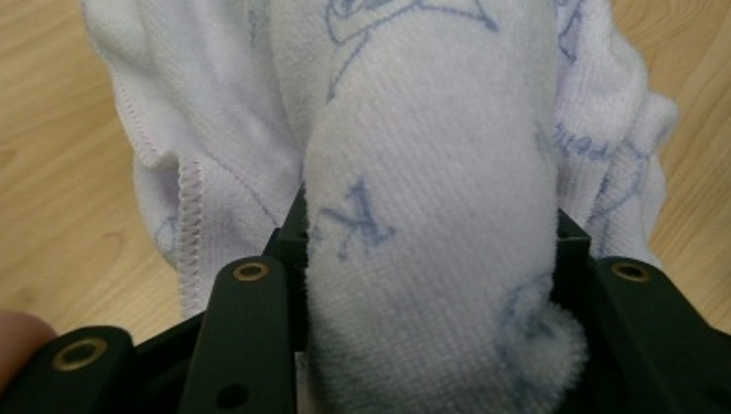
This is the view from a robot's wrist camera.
| the spot at pixel (64, 347) or the spot at pixel (102, 185) nearer camera | the spot at pixel (64, 347) |
| nearer of the spot at pixel (42, 25) and the towel at (427, 256) | the towel at (427, 256) |
| distance from camera to the spot at pixel (596, 98) | 102 mm |
| direct distance the towel at (427, 256)–the spot at pixel (668, 403) | 34 mm |
| distance from camera to the spot at pixel (361, 371) | 66 mm |
| the spot at pixel (668, 403) distance from lens | 46 mm |
| the spot at pixel (117, 247) depth value | 184 mm |
| distance from the spot at pixel (42, 25) to the spot at pixel (64, 347) | 216 mm |
